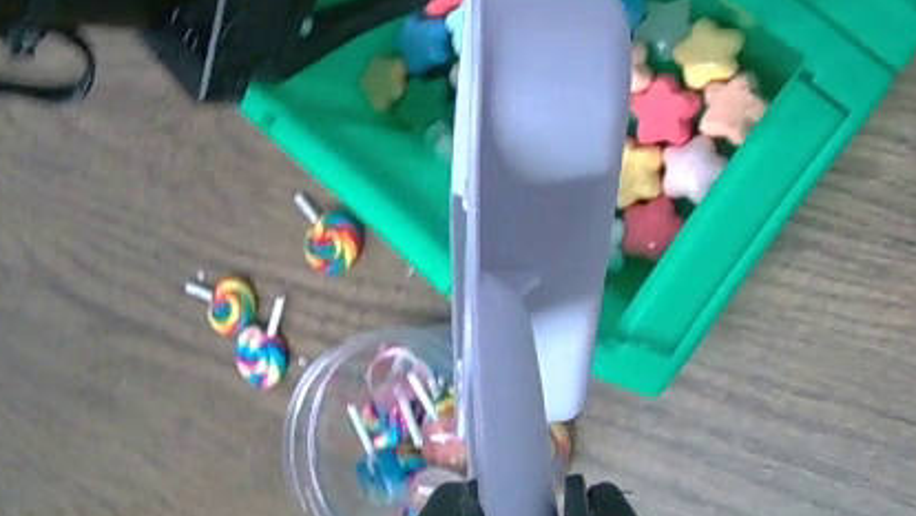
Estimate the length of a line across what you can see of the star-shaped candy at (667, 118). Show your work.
Real size ~ 2.3 cm
Opposite edges: (667, 76), (667, 145)
Apparent size = 145 - 76 = 69 px
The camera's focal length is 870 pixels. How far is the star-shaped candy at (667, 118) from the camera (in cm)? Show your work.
Distance = focal length * real size / apparent size = 870 * 2.3 / 69 = 29.0 cm
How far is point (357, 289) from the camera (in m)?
0.36
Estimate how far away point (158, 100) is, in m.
0.41
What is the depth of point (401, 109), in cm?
33.1
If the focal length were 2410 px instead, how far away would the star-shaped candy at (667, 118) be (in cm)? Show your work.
Distance = focal length * real size / apparent size = 2410 * 2.3 / 69 = 80.3 cm
